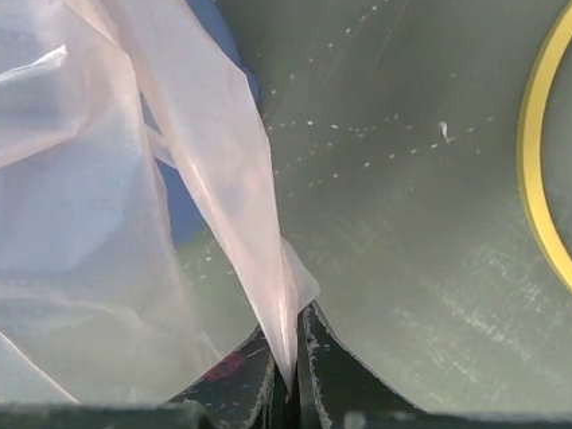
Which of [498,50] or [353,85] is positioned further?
[353,85]

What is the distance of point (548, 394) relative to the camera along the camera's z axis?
0.300 metres

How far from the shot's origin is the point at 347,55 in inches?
12.60

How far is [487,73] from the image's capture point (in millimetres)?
295

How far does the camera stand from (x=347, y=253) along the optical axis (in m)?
0.332

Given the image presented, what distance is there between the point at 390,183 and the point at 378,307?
0.256 feet

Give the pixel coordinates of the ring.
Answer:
[529, 131]

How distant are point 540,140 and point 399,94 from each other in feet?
0.275

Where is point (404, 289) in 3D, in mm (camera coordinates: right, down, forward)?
(73, 47, 322)

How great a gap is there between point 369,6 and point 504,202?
0.458ft

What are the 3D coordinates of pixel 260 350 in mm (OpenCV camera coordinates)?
(-5, 27, 103)

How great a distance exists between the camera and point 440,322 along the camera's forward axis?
31.7 centimetres

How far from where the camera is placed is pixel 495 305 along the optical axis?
30.5 cm

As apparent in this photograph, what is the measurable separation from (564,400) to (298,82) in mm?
249

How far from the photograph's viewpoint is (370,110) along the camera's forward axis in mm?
319

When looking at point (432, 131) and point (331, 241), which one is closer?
point (432, 131)

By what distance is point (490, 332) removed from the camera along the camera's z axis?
1.010ft
